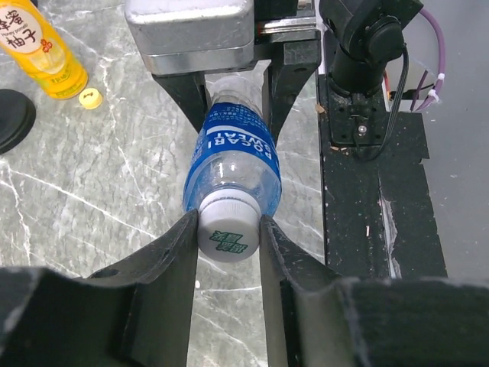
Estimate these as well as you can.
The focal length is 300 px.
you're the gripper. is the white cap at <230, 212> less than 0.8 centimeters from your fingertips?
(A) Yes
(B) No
(B) No
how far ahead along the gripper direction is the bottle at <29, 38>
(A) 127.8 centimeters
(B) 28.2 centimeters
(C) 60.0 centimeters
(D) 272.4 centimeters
(B) 28.2 centimeters
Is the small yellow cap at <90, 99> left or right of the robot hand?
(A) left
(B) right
(A) left
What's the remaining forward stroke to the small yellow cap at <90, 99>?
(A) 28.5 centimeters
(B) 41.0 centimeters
(A) 28.5 centimeters
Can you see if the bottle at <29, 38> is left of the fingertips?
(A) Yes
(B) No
(A) Yes
